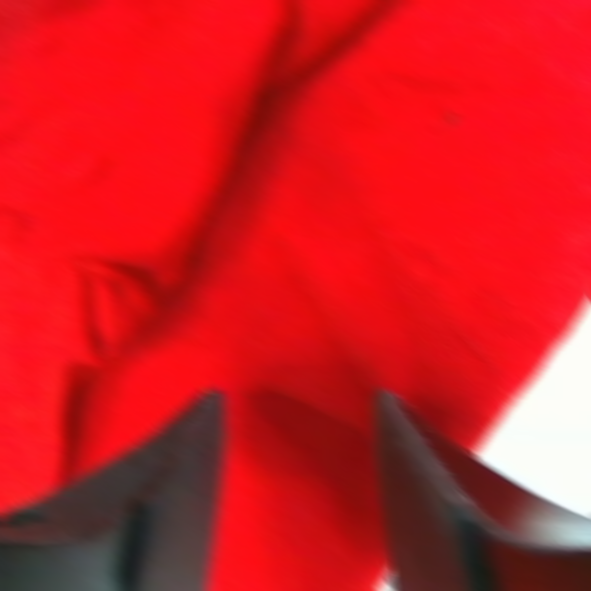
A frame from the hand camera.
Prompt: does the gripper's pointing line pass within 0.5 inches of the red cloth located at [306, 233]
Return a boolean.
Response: False

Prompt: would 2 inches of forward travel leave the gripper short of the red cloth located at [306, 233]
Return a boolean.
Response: False

